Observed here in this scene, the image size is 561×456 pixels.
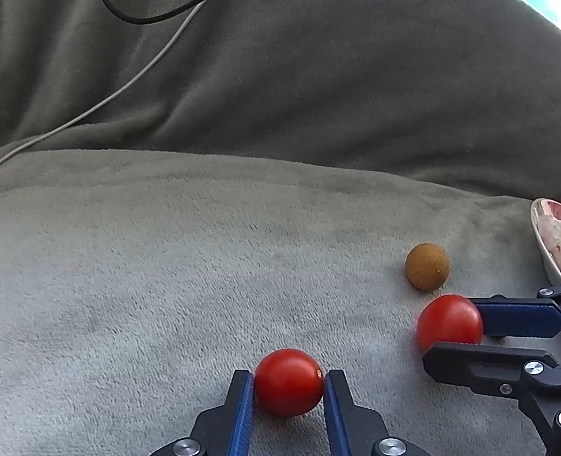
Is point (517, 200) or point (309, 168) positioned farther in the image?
point (517, 200)

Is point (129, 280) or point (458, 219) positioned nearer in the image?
point (129, 280)

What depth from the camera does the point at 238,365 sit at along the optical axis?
5.13 inches

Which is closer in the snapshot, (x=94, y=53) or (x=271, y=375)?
(x=271, y=375)

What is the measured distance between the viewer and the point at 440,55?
0.796 ft

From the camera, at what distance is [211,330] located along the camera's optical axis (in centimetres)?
13.9

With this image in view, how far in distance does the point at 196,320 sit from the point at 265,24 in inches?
8.00

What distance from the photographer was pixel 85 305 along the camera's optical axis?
0.135m

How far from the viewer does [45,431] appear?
91 millimetres

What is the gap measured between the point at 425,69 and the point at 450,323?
0.694 feet

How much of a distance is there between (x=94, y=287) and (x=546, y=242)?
0.915 ft

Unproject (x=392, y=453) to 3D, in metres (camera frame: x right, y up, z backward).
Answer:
(0.026, -0.052, -0.067)

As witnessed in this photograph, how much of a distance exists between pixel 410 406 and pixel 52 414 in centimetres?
14.3

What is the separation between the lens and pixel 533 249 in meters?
0.241

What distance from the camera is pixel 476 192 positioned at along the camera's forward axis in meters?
0.321

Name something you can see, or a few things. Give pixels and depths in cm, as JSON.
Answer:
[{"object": "grey cushion", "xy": [95, 281], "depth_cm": 14.6}, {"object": "small tomato", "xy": [289, 382], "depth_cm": 11.0}, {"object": "brown fruit", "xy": [427, 267], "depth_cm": 17.3}, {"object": "plate", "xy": [547, 247], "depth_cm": 19.8}]

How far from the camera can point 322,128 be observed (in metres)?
0.281

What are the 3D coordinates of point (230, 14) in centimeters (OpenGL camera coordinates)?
(-3.5, 15.3, -21.7)
